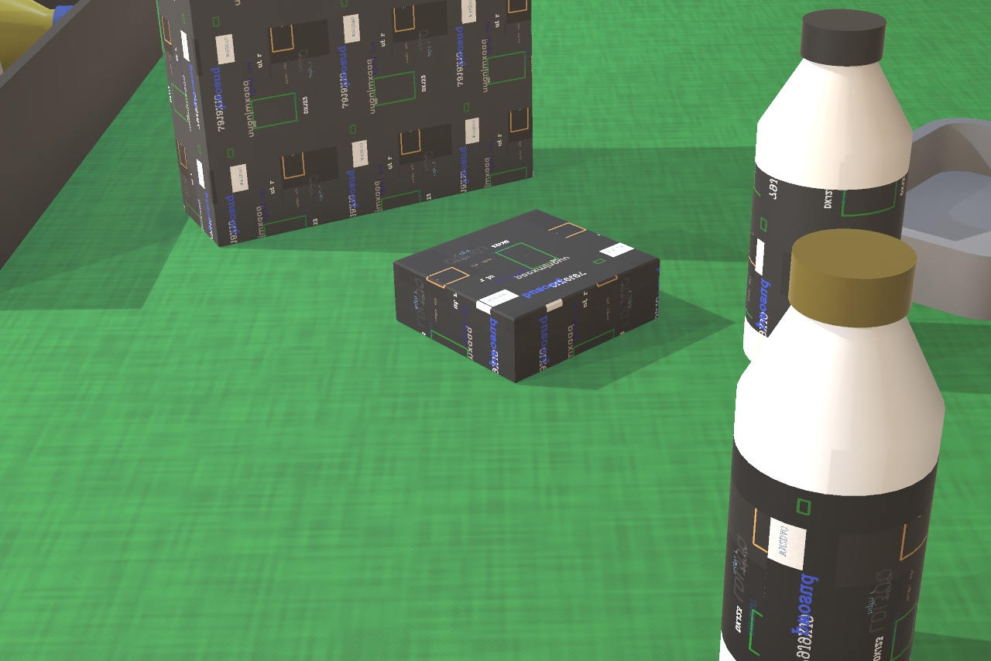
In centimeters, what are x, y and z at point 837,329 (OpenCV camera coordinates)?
(8.3, 0.0, 35.2)

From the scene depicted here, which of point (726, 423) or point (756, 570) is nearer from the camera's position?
point (756, 570)

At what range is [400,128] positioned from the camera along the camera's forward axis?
2.356 feet

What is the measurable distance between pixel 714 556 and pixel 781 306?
5.07 inches

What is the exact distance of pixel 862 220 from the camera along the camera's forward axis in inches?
21.09

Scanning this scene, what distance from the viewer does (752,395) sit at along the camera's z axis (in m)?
0.37

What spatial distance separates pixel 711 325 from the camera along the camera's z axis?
61.3cm

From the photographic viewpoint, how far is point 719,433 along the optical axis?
1.757 feet

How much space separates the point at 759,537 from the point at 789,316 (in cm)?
5.9

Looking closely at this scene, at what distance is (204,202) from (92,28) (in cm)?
19.1

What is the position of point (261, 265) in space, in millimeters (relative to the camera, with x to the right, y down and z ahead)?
(-110, -31, 677)

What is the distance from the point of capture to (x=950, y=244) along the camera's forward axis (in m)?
0.61

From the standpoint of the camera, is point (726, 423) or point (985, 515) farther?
point (726, 423)

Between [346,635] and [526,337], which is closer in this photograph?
[346,635]

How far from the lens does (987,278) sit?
60.3cm

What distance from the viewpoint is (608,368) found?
0.58 metres

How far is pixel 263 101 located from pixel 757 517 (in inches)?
15.09
